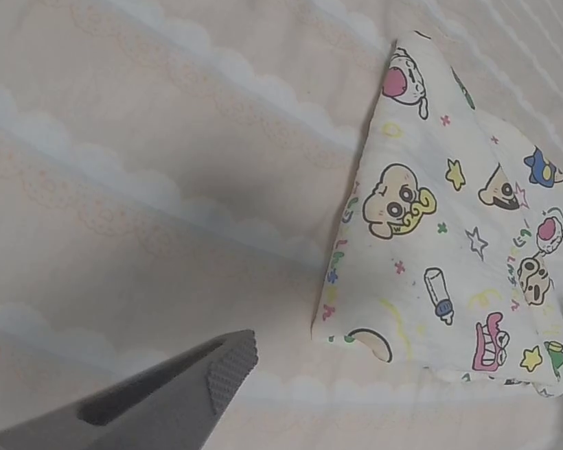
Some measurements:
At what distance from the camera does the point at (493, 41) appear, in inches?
11.2 in.

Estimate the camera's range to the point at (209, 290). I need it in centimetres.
18.7 cm.

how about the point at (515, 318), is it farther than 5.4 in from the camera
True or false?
True.

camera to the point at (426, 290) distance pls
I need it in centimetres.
20.4 cm.

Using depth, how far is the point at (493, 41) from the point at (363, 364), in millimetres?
327 mm.

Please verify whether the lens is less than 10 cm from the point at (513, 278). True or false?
False.

